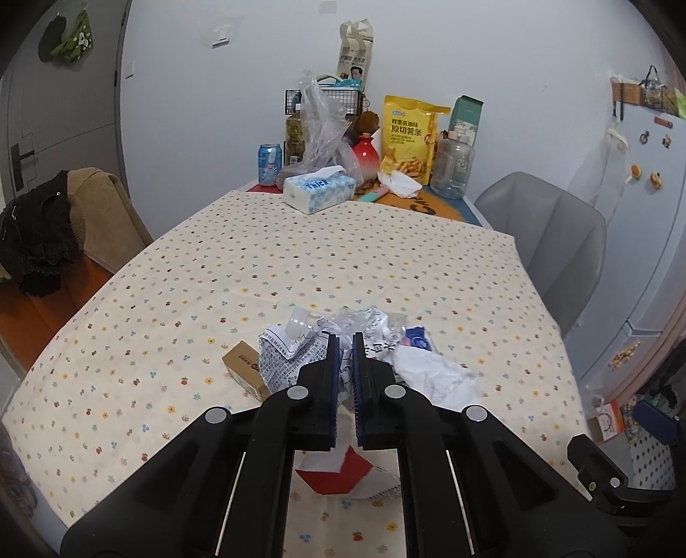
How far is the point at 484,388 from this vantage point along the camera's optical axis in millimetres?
225

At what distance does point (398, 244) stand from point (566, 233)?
1.940ft

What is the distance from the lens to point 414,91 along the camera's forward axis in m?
0.781

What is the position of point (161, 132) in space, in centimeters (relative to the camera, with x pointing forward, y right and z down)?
(101.8, -97.4, -76.4)

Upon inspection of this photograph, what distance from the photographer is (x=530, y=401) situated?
20.7cm

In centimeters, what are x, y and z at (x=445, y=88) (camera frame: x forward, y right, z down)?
(74.5, 38.2, -69.3)

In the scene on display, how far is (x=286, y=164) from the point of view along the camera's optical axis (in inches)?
31.34

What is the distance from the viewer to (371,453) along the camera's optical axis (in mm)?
173

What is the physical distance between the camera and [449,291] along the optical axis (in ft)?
1.168

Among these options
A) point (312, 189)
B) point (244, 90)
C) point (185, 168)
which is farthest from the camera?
point (185, 168)

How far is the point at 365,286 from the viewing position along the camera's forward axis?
0.348m

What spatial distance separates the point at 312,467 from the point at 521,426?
20.2 cm

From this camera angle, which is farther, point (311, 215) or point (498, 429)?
point (311, 215)

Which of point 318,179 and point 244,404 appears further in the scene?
point 318,179

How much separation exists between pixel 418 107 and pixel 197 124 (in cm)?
100.6

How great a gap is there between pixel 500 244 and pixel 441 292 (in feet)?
0.948

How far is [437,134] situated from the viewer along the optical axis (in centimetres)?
74.3

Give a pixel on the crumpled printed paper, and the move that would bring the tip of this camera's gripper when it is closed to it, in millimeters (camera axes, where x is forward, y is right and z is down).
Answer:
(285, 358), offset (-1, -29, 8)

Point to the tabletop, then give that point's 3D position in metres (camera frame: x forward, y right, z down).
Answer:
(299, 258), at (0.392, -0.064, -0.025)
